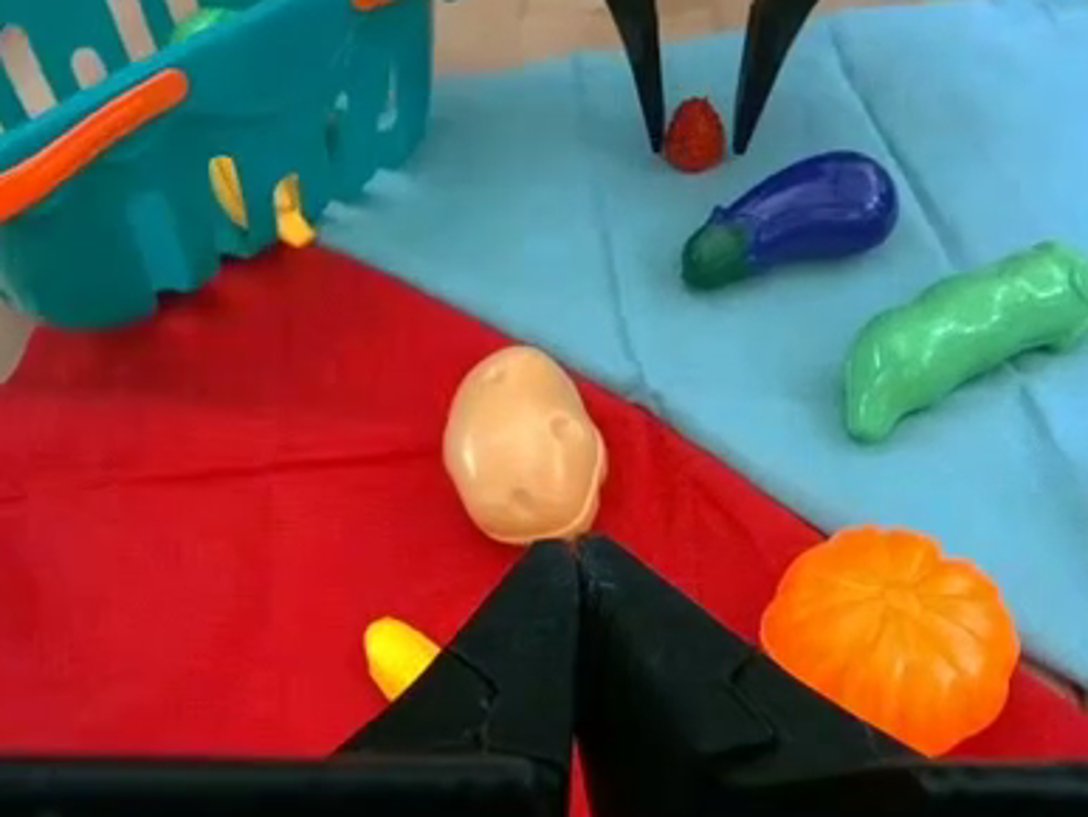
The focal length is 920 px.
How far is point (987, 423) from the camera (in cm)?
25.5
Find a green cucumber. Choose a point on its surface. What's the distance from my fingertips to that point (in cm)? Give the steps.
Where the fingertips would meet: pixel (572, 586), depth ≈ 11.0 cm
Green cucumber: pixel (973, 333), depth ≈ 25.2 cm
Forward = object depth − fingertip depth = 25.2 − 11.0 = 14.2 cm
Right of the fingertips ≈ 12.5 cm
Down from the fingertips ≈ -4.5 cm
Distance = √(forward² + right² + down²) = √(14.2² + 12.5² + (-4.5)²) = 19.4 cm
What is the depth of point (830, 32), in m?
0.404
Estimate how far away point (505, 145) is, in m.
0.389
